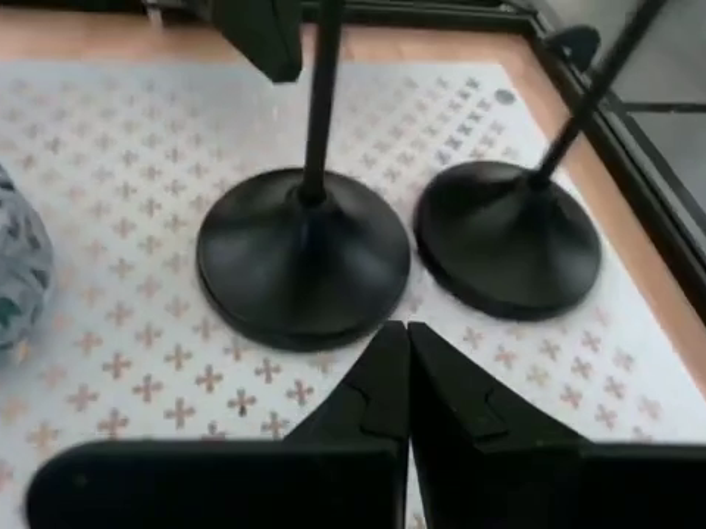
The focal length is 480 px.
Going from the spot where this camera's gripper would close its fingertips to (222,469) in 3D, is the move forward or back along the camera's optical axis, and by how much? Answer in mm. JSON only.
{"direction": "back", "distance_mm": 75}

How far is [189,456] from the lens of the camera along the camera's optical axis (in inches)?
1.35

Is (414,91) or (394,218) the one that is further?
(414,91)

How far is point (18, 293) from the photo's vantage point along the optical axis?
0.113 meters

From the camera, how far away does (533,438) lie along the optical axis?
0.192 feet

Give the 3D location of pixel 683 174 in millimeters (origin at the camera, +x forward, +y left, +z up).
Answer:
(1816, -1288, 353)

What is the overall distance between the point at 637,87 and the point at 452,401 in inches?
100.86

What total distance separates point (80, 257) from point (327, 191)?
7.8cm

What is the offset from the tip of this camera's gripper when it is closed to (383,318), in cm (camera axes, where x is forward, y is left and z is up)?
(3.5, 0.4, 0.2)

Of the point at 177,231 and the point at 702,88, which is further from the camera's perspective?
the point at 702,88

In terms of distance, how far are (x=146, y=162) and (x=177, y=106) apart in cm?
3.2

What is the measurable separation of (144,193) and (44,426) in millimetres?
78

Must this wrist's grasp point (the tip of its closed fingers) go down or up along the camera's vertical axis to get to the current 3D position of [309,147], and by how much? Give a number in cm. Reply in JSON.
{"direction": "up", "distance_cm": 4.7}

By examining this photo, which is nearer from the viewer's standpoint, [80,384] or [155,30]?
[80,384]

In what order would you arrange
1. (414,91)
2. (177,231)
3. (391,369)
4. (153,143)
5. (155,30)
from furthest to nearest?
(155,30)
(414,91)
(153,143)
(177,231)
(391,369)

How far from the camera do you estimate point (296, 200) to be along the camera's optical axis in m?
0.141

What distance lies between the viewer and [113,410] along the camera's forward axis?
0.407 ft

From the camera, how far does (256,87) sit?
202 mm

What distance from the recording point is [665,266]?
1.275 ft

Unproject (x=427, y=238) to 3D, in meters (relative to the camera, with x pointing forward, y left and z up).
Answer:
(0.159, -0.025, 0.009)

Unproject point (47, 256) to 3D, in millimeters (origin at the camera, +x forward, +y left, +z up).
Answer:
(126, 79, 2)

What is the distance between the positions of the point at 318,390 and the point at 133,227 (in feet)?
0.264

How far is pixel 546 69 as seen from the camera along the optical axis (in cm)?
52.4

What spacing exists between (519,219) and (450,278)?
3.1 centimetres

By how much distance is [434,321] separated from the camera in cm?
15.2

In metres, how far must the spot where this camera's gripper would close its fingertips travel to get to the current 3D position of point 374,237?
0.049

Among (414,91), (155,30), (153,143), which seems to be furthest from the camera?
(155,30)
